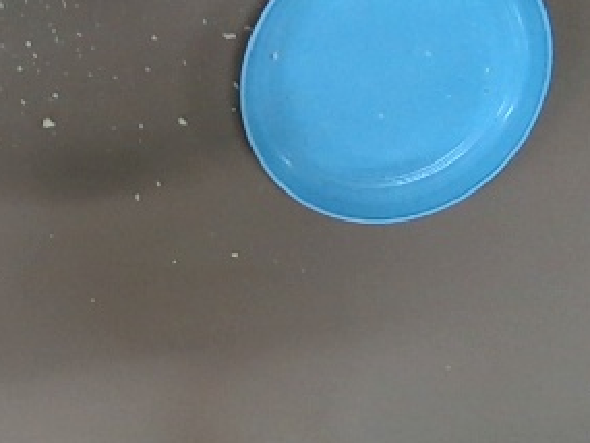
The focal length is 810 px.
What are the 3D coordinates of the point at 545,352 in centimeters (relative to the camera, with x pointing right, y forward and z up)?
(19.3, 67.3, -10.2)

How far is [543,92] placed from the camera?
0.542m

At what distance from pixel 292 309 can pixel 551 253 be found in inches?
7.66

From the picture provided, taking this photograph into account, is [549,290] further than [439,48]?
Yes

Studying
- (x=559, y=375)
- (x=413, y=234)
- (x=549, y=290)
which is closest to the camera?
(x=413, y=234)

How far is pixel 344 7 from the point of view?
50.8 cm

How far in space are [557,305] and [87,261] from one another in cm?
35.8

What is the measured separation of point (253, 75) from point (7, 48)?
0.157 meters

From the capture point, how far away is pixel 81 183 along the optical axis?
1.752 ft

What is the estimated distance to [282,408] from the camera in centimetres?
65.6

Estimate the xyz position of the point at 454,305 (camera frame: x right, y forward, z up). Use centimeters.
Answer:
(11.7, 63.7, -6.3)

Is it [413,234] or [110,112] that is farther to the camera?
[413,234]

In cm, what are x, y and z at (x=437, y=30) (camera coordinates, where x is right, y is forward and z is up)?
(8.9, 52.6, 12.2)

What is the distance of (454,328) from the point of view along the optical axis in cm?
64.7

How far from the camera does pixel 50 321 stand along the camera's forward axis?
1.906 feet

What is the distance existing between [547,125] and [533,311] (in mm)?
153

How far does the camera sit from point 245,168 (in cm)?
55.2

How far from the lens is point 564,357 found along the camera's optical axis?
2.226ft

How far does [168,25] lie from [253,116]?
8.0 cm

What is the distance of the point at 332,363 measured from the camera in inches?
25.32

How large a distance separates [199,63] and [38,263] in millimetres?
186

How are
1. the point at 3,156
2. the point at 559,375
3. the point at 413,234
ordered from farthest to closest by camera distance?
1. the point at 559,375
2. the point at 413,234
3. the point at 3,156

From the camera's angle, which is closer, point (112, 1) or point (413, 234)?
point (112, 1)
